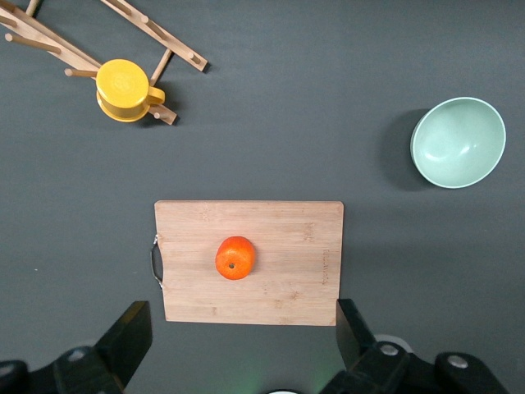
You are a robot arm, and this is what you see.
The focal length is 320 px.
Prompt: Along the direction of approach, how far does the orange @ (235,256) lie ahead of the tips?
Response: about 35.0 cm

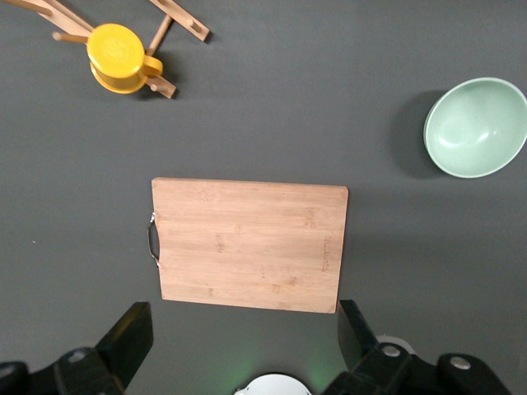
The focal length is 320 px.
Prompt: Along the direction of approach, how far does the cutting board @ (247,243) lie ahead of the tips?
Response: about 39.4 cm

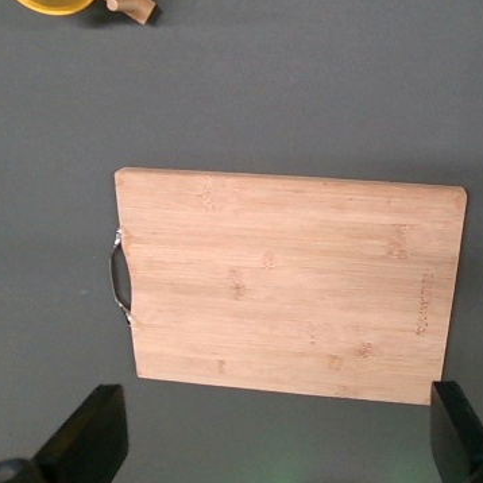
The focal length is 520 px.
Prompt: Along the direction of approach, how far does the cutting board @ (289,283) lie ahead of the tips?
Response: about 35.5 cm

